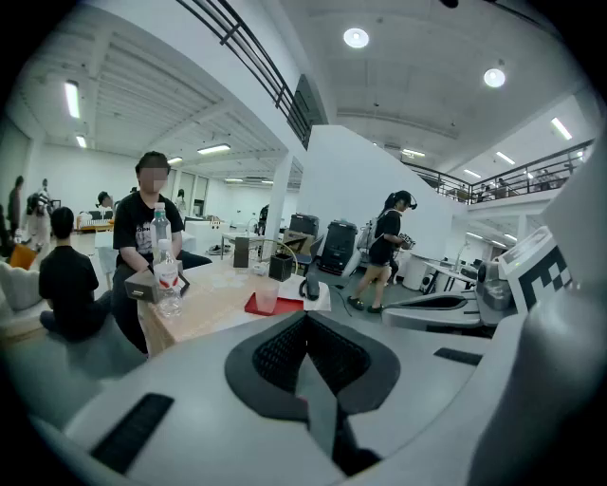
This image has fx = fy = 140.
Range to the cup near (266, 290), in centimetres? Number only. 40.4
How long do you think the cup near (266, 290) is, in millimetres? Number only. 108
